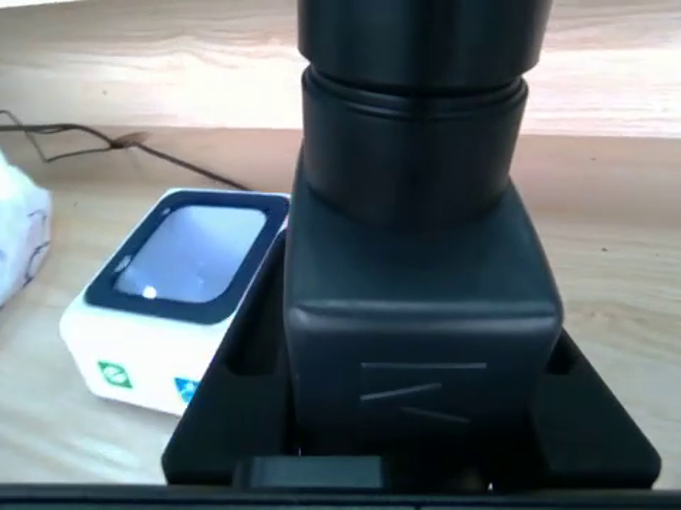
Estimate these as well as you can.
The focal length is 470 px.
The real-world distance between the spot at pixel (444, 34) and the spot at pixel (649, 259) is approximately 30.7 cm.
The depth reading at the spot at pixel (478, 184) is 6.7 cm.
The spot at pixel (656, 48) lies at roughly 36.2 cm from the camera.
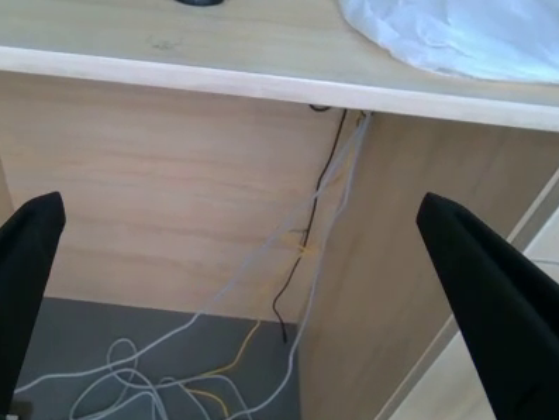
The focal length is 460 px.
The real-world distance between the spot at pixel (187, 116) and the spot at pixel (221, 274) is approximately 45.6 cm.
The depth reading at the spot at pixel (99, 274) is 117.4 cm.
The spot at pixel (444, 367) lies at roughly 58.3 cm from the camera.
